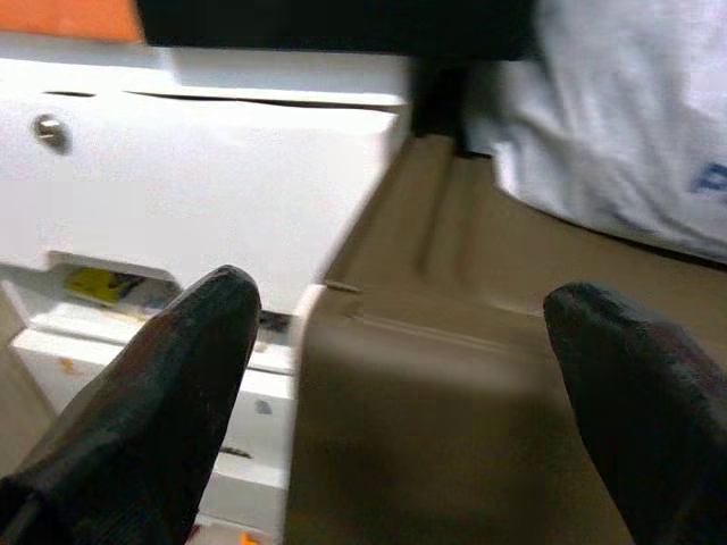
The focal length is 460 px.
distance camera to the spot at pixel (66, 261): 36.4cm
true distance the spot at pixel (475, 433) to the spot at pixel (66, 261): 36.3cm
farther of the spot at pixel (227, 365) and the spot at pixel (95, 201): The spot at pixel (95, 201)
the spot at pixel (695, 265) vs the spot at pixel (475, 433) closest: The spot at pixel (475, 433)
farther target (the spot at pixel (508, 391), the spot at pixel (654, 453)): The spot at pixel (508, 391)
